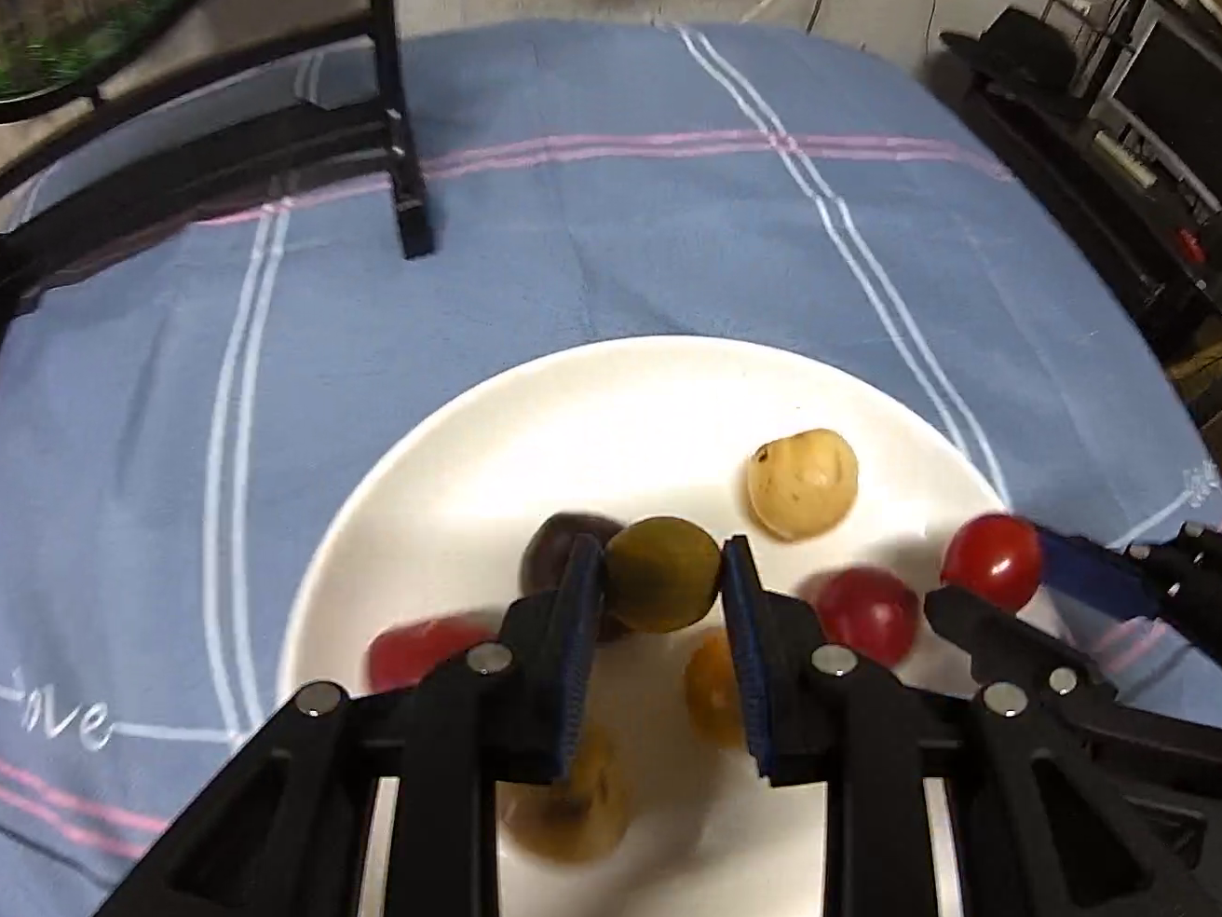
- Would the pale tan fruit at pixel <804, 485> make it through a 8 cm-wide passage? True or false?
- True.
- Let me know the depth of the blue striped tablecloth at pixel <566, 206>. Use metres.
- 0.281 m.
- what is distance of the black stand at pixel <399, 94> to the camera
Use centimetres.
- 24.3 cm.
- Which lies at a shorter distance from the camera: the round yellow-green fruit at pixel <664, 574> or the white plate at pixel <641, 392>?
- The round yellow-green fruit.
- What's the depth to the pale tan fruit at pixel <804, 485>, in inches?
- 7.1 in.
